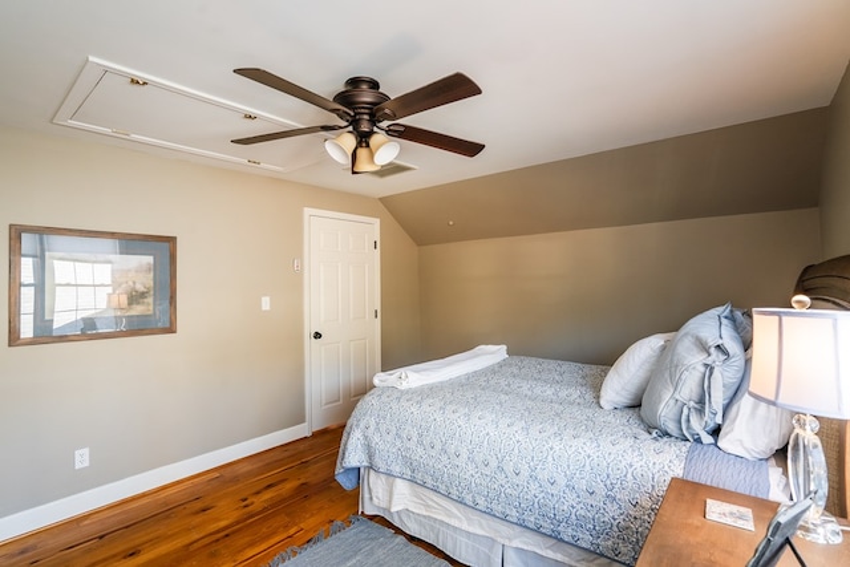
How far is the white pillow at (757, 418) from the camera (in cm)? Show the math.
Endpoints: (750, 353), (717, 443)
Actual size ≈ 35.2 cm
Apparent size = √((750 − 717)² + (443 − 353)²) = 96 px
Focal length ≈ 420 px
Depth = focal length × actual size ÷ apparent size = 420 × 35.2 ÷ 96 = 154.0 cm
